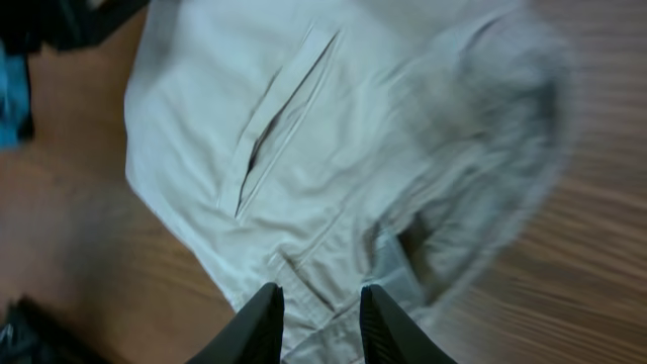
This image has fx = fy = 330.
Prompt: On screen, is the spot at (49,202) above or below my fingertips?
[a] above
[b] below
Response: [a]

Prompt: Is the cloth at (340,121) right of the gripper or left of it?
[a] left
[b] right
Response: [b]

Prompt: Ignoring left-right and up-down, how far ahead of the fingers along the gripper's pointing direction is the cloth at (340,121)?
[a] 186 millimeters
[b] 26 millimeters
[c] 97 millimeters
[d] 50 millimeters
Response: [a]

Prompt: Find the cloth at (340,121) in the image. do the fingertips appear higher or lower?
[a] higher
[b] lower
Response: [b]

